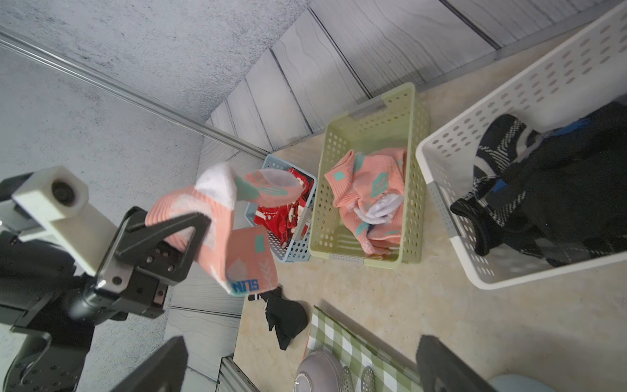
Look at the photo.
The spot at pixel (469, 337) appears at a camera distance of 13.0 inches.
In camera coordinates, the pink sock at (218, 216) has a depth of 8.0 inches.
Of the spot at pixel (28, 304) and the spot at pixel (126, 21), the more remote from the camera is the spot at pixel (126, 21).
Seen from the camera, the spot at pixel (389, 123) lies at a depth of 19.9 inches.
The camera's distance to the spot at pixel (250, 338) comes out to 28.0 inches.
